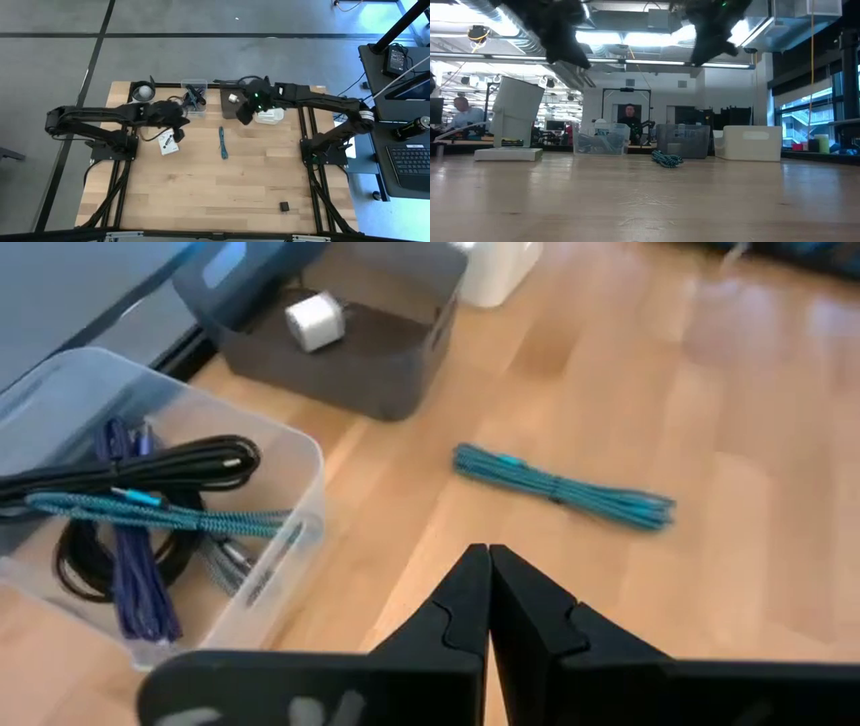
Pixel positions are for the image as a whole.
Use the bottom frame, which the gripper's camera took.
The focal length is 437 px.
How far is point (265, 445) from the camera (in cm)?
28.8
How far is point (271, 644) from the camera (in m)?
0.270
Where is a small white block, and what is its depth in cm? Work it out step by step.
Location: (313, 320)
Edges: (291, 333), (342, 311)
Size in the image = sqrt((342 - 291)**2 + (333 - 311)**2) = 56 px
Actual size ~ 4.9 cm
Distance = focal length * actual size / size in the image = 437 * 4.9 / 56 = 38.2 cm
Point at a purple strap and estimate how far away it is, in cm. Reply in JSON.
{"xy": [133, 544], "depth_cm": 25.2}
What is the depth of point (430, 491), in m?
0.330
